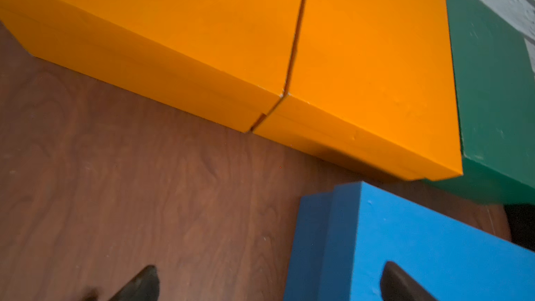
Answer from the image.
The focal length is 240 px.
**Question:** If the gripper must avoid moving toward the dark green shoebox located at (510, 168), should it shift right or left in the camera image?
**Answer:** Left.

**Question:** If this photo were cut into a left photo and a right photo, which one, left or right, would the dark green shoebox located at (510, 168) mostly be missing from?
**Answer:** Left.

